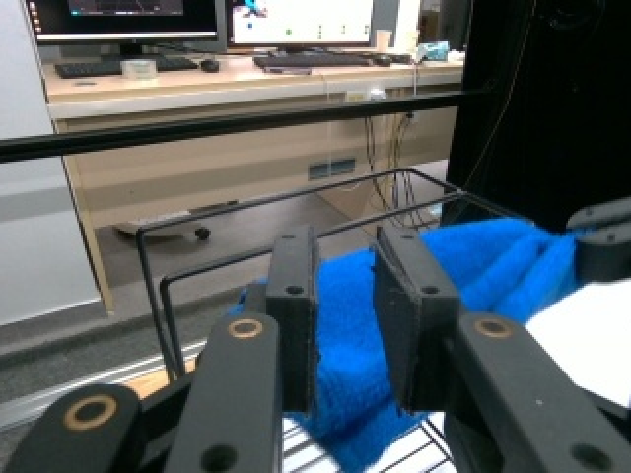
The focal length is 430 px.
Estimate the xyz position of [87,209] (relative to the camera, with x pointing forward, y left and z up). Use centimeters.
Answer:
(126.5, 68.8, 8.1)

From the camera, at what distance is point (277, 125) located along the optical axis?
3.586 feet

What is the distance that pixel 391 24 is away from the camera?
447.9cm

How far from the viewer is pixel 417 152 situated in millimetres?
1850

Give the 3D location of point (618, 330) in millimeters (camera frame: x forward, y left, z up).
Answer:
(573, -398, -123)

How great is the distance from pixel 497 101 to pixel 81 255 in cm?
143.3

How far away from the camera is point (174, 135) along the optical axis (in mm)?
972

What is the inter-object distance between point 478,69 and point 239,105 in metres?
0.789

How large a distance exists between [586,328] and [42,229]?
131.0 cm

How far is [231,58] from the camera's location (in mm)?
1652

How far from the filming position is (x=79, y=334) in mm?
1348

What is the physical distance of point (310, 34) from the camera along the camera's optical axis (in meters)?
1.716

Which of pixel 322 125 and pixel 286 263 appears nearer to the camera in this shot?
pixel 286 263

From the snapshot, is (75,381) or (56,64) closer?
(75,381)

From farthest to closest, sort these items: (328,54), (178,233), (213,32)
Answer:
(178,233) > (328,54) > (213,32)

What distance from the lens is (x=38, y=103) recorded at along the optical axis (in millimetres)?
1056

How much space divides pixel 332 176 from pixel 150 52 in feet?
2.718
